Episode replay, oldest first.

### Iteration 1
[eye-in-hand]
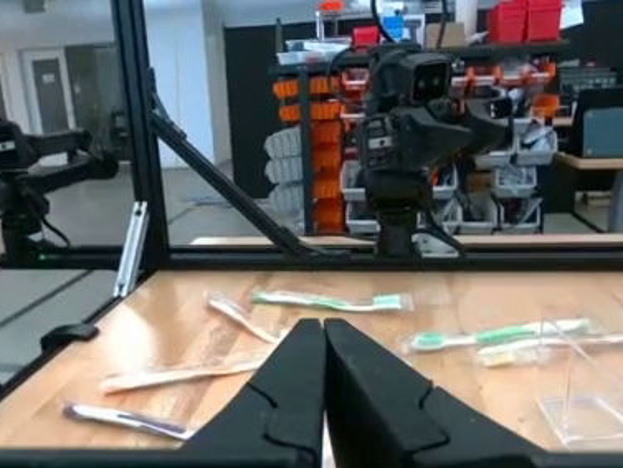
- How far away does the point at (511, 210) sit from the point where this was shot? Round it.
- ~2.3 metres

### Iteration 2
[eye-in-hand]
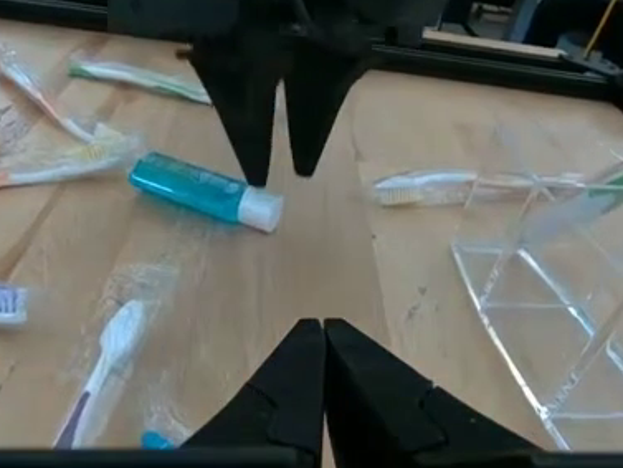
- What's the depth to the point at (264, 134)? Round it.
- ~0.3 metres
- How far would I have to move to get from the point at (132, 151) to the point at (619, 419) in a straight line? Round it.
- ~0.3 metres
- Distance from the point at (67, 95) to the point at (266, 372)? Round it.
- ~0.4 metres
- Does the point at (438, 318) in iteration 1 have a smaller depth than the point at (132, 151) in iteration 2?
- no

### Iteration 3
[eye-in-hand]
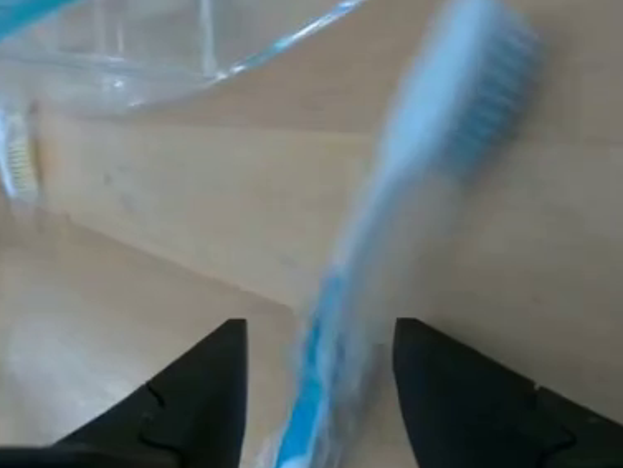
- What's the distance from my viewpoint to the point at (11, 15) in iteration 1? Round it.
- ~4.4 metres
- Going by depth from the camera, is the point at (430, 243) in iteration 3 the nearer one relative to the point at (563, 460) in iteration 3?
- no

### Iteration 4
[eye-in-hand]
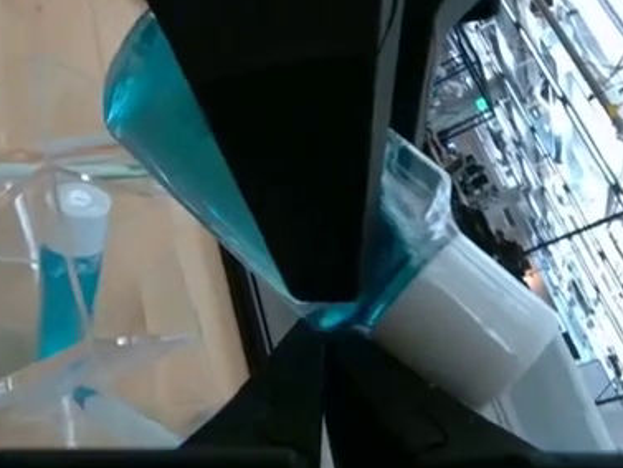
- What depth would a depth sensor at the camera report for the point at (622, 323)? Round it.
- ~3.6 metres
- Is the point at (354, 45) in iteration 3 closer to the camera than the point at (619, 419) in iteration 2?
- yes

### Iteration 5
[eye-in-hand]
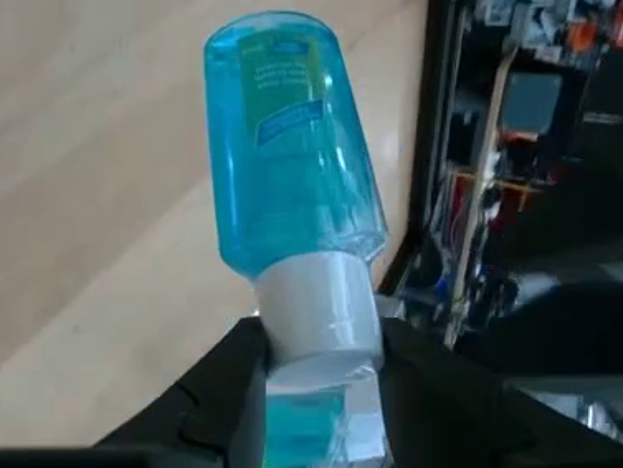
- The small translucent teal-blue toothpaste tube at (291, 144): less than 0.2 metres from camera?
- yes
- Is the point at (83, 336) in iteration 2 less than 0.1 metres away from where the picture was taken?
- no
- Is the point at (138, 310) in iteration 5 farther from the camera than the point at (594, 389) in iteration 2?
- no
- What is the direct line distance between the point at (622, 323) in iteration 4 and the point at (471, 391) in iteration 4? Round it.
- ~4.0 metres
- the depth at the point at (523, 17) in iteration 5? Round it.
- ~1.9 metres
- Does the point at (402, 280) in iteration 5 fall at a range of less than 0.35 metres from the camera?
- no
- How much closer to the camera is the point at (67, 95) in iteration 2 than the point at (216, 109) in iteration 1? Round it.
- 4.4 metres
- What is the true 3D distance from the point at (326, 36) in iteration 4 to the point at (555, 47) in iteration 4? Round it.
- ~4.6 metres
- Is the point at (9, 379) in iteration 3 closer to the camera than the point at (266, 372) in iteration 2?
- no
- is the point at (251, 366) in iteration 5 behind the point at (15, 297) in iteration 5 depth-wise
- no
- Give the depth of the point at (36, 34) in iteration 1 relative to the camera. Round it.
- ~4.5 metres
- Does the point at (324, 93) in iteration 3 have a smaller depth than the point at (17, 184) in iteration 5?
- yes
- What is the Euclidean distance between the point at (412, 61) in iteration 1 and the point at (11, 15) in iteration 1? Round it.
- ~5.0 metres
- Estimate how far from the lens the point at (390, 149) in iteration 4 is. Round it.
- ~0.1 metres
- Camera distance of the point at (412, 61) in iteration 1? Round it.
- ~0.6 metres
